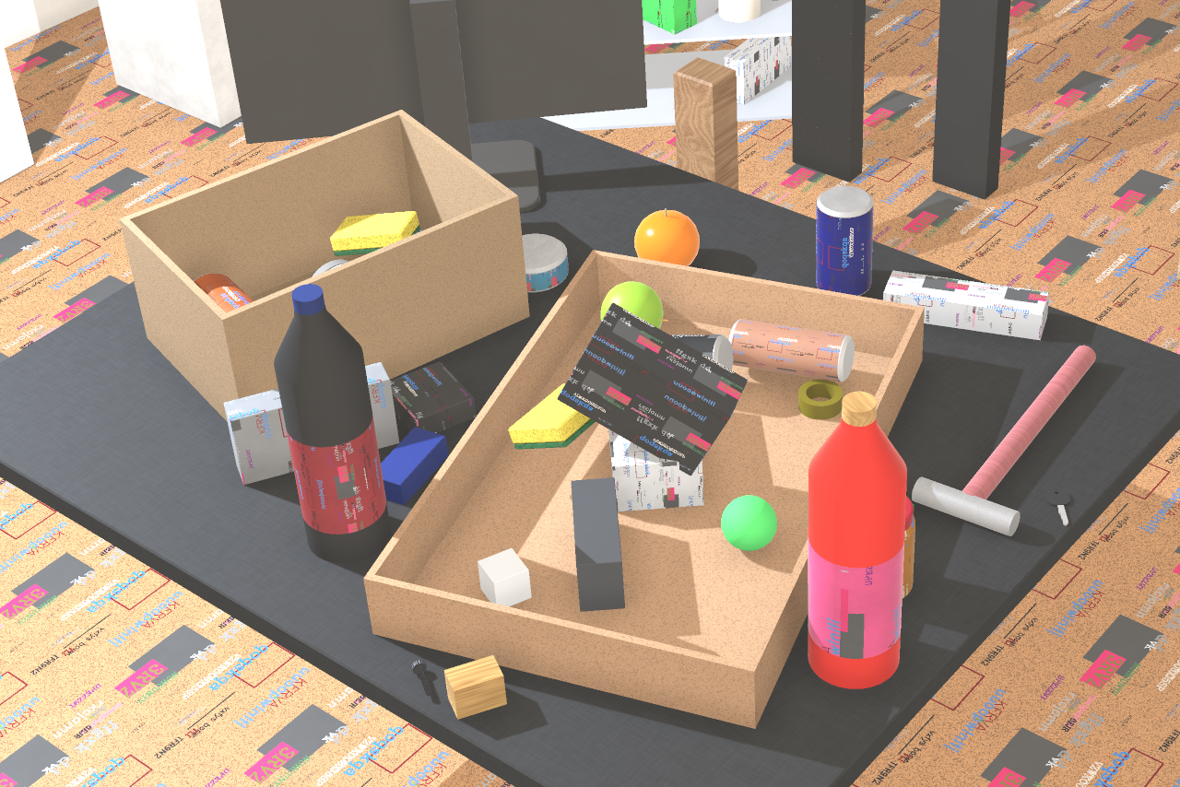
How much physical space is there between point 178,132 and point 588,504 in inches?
97.76

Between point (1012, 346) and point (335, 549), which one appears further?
point (1012, 346)

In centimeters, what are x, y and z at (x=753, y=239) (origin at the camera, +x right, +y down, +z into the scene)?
(20.3, -19.2, 260.7)

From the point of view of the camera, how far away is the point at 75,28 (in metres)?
4.765

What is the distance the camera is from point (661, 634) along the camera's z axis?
2057 millimetres

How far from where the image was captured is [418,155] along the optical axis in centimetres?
256.4

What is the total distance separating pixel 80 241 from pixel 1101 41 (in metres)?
2.146

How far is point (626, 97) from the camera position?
8.821ft

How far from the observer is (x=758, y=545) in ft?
6.957

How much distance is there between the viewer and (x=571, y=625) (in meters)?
1.972

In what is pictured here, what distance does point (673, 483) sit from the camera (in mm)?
2186

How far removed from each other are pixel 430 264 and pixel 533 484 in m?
0.297

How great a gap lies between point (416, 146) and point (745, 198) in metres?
0.432

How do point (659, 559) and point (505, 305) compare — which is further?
point (505, 305)

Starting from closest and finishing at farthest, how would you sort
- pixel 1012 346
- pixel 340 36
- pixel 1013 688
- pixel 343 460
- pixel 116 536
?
pixel 343 460 < pixel 116 536 < pixel 1012 346 < pixel 340 36 < pixel 1013 688

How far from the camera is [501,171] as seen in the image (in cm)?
275.1

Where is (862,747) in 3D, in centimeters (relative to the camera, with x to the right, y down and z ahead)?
(25.1, 32.6, 192.8)

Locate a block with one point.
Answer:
[475,687]

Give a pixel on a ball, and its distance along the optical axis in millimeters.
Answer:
(749, 522), 2109 millimeters
